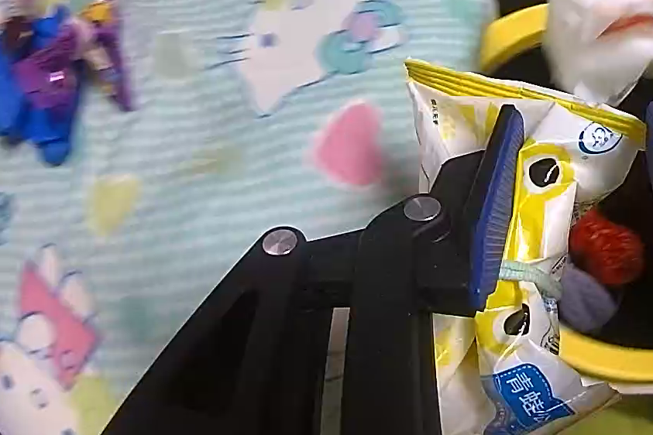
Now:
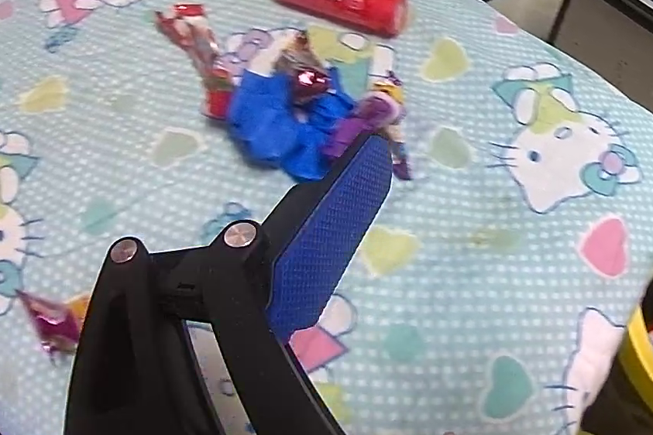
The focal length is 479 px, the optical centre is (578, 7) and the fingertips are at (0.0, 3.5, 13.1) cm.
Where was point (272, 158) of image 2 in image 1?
[7, 130]
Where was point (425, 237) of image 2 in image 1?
[150, 177]
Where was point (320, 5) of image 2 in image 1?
out of view
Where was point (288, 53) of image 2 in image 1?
[11, 6]
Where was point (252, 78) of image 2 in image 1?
out of view
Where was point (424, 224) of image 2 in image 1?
[149, 160]
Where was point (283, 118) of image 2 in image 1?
[7, 82]
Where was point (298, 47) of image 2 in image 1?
out of view
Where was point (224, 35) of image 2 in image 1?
out of view
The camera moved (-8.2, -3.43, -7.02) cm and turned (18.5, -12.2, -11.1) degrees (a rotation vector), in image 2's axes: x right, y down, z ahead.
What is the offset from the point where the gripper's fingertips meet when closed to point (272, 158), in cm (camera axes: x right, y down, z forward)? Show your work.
Match in image 1: (7, 130)
Lens distortion: too large to triangulate
Depth by eye ~ 18.2 cm
Right of the camera ~ -14.3 cm
Down from the camera ~ 7.1 cm
Offset = (right, down, depth) - fingertips = (-14.3, 7.1, 18.2) - (0.0, 3.5, 13.1) = (-14.3, 3.6, 5.1) cm
If I closed now, would that point be between the fingertips? no
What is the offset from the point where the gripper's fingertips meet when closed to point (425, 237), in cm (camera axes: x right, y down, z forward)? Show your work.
Match in image 1: (150, 177)
Lens distortion: too large to triangulate
Depth by eye ~ 20.0 cm
Right of the camera ~ -7.3 cm
Down from the camera ~ 10.9 cm
Offset = (right, down, depth) - fingertips = (-7.3, 10.9, 20.0) - (0.0, 3.5, 13.1) = (-7.3, 7.4, 6.9) cm
If I closed now, would that point be between the fingertips? no
